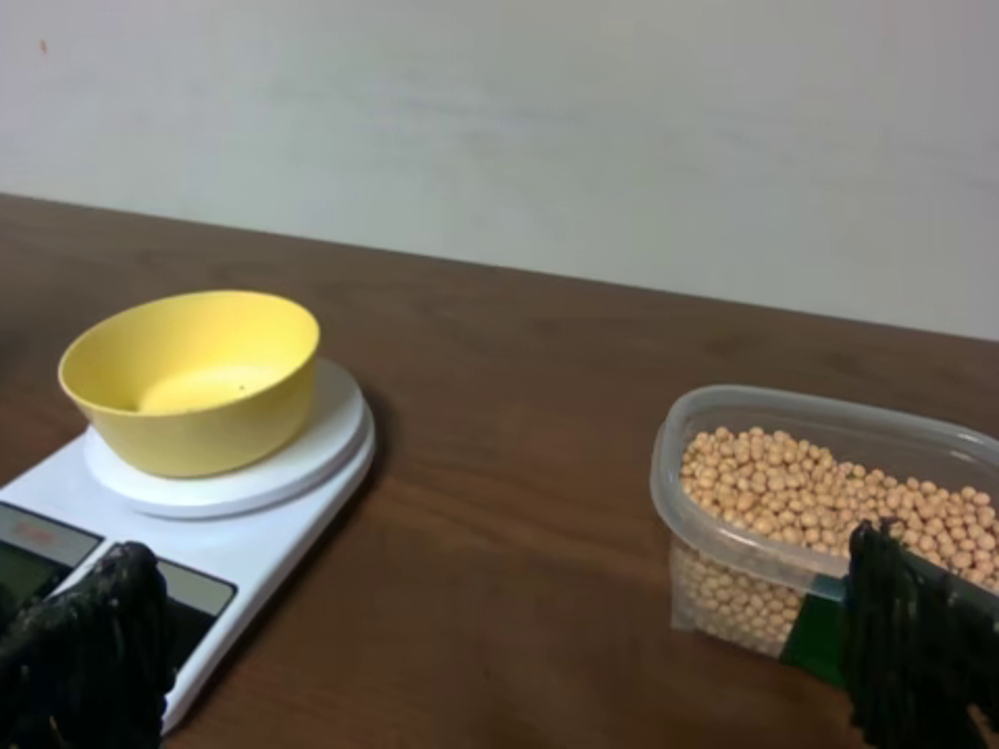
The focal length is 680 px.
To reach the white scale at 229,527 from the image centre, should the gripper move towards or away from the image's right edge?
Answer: Away from
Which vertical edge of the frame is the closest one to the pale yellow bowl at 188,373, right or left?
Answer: Left
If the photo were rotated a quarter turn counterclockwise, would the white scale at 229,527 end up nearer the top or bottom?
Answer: Bottom
